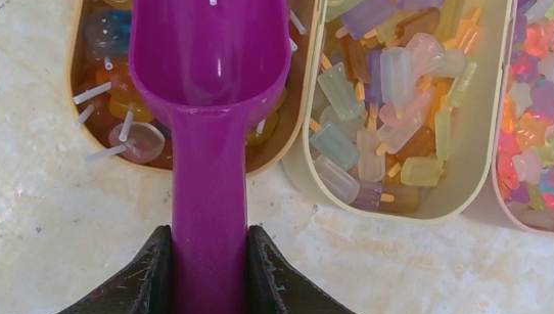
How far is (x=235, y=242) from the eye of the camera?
124 mm

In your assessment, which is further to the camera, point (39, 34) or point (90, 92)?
point (39, 34)

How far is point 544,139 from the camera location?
0.28 m

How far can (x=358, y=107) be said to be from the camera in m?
0.22

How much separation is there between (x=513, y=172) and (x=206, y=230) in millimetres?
209

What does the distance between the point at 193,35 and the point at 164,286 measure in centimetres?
9.9

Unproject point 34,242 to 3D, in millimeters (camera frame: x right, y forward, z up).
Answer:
(-117, 199, -41)

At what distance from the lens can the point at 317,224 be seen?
249 millimetres

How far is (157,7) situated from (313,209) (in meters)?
0.14

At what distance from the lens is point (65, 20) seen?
0.677 ft

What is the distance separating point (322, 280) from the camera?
250 millimetres

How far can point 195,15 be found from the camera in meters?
0.16

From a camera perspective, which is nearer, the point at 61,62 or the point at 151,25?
the point at 151,25

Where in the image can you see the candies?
[397, 60]

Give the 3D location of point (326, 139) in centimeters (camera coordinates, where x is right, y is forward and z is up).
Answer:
(2.4, 22.3, 0.8)

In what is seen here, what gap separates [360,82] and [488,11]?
0.276 ft

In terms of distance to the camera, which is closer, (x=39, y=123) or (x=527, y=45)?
(x=39, y=123)

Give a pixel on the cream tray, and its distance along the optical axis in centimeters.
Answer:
[303, 147], 20.0 centimeters

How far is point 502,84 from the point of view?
0.24 meters

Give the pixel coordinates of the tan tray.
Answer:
[76, 70]
